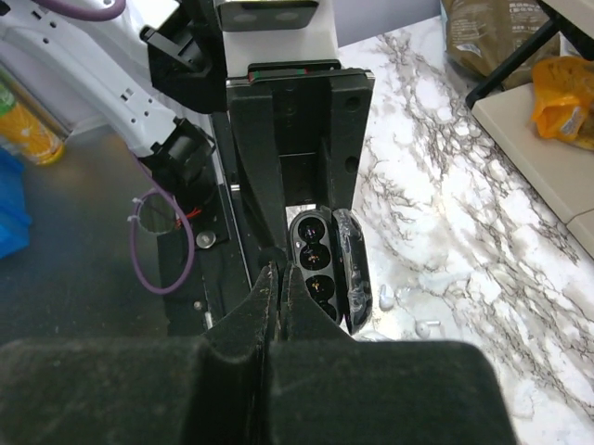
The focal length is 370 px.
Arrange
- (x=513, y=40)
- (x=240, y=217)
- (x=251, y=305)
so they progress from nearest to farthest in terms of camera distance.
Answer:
(x=251, y=305) → (x=240, y=217) → (x=513, y=40)

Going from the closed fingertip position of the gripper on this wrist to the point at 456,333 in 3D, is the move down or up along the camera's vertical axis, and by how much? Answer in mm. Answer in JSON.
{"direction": "down", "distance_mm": 113}

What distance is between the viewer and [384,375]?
0.032 m

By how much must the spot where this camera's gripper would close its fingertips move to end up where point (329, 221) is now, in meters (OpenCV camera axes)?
(0.022, -0.021, 0.050)

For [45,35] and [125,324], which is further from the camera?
[125,324]

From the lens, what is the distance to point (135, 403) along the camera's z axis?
3.0 centimetres

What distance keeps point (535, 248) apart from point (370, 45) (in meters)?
0.490

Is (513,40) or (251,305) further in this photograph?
(513,40)

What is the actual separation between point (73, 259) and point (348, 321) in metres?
0.549

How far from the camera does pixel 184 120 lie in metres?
0.480

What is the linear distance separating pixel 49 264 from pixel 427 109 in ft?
2.209

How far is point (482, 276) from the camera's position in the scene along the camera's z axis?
47.0 cm

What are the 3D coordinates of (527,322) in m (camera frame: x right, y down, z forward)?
(0.275, 0.118, 0.435)

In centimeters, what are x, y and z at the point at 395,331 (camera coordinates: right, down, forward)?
(12.0, 13.3, 45.3)

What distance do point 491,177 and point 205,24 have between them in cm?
45.7

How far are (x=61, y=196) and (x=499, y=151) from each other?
74.4 centimetres

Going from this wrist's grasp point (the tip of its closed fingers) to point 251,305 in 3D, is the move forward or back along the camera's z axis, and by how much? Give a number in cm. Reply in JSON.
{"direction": "back", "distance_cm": 4.9}

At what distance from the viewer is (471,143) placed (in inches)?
22.54

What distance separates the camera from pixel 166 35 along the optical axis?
0.277 metres

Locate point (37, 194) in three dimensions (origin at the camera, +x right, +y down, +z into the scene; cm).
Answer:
(-47.9, -5.5, 65.9)

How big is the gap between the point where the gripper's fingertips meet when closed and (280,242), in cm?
5.2

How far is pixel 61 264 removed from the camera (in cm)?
57.5

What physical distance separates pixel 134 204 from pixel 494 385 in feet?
2.143

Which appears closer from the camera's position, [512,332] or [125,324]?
[512,332]

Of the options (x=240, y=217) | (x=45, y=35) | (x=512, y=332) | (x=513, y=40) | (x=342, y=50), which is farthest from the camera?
(x=342, y=50)

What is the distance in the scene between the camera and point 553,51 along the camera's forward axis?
1.919 feet

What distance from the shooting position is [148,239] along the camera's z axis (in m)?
0.573
